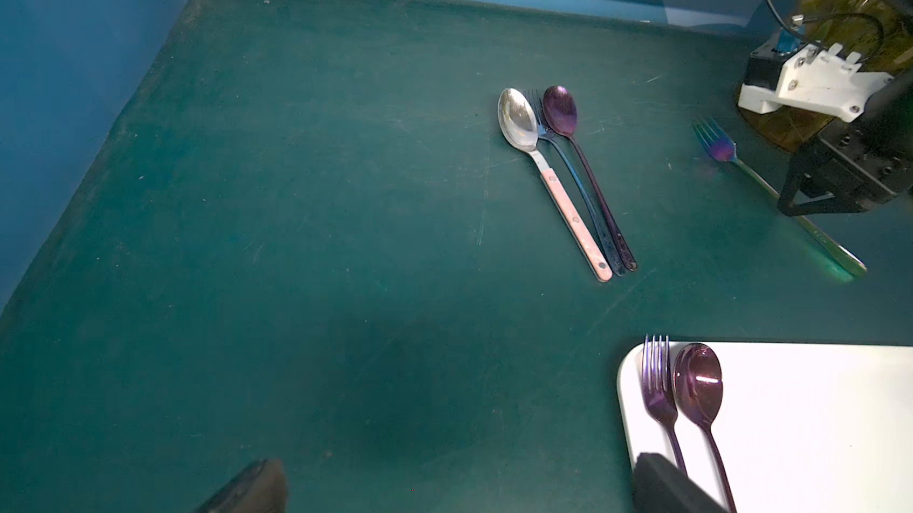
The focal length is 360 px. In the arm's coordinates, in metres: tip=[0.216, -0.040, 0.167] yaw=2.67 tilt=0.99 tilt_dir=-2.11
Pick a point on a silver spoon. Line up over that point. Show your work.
Silver spoon: at (517, 122)
Where the gripper would land: (432, 463)
Gap right in the image ~ 0.074 m
Gap up in the image ~ 0.281 m
Image right, in the arm's axes = (cos(yaw), sin(yaw)) = (cos(2.67), sin(2.67)) = (-0.891, 0.454)
Image up, in the arm's axes = (-sin(yaw), cos(yaw)) = (-0.454, -0.891)
Move = gap right * image right + gap up * image up = 0.074 * (-0.891, 0.454) + 0.281 * (-0.454, -0.891) = (-0.194, -0.217) m
Goal = tip + move = (0.216, -0.040) + (-0.194, -0.217) = (0.022, -0.257) m
Length of the move = sqrt((-0.194)**2 + (-0.217)**2) = 0.291 m
Lined up before moving (within 0.02 m)? 0.291 >= 0.02, so no
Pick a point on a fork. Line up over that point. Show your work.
Fork: at (719, 144)
Where the gripper would land: (432, 463)
Gap right in the image ~ 0.297 m
Gap up in the image ~ 0.282 m
Image right, in the arm's axes = (cos(yaw), sin(yaw)) = (cos(2.67), sin(2.67)) = (-0.891, 0.454)
Image up, in the arm's axes = (-sin(yaw), cos(yaw)) = (-0.454, -0.891)
Move = gap right * image right + gap up * image up = 0.297 * (-0.891, 0.454) + 0.282 * (-0.454, -0.891) = (-0.393, -0.116) m
Goal = tip + move = (0.216, -0.040) + (-0.393, -0.116) = (-0.177, -0.156) m
Length of the move = sqrt((-0.393)**2 + (-0.116)**2) = 0.410 m
Lined up before moving (within 0.02 m)? 0.410 >= 0.02, so no
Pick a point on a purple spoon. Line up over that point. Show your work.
Purple spoon: at (557, 102)
Where the gripper would land: (432, 463)
Gap right in the image ~ 0.117 m
Gap up in the image ~ 0.308 m
Image right, in the arm's axes = (cos(yaw), sin(yaw)) = (cos(2.67), sin(2.67)) = (-0.891, 0.454)
Image up, in the arm's axes = (-sin(yaw), cos(yaw)) = (-0.454, -0.891)
Move = gap right * image right + gap up * image up = 0.117 * (-0.891, 0.454) + 0.308 * (-0.454, -0.891) = (-0.244, -0.221) m
Goal = tip + move = (0.216, -0.040) + (-0.244, -0.221) = (-0.028, -0.261) m
Length of the move = sqrt((-0.244)**2 + (-0.221)**2) = 0.329 m
Lined up before moving (within 0.02 m)? 0.329 >= 0.02, so no
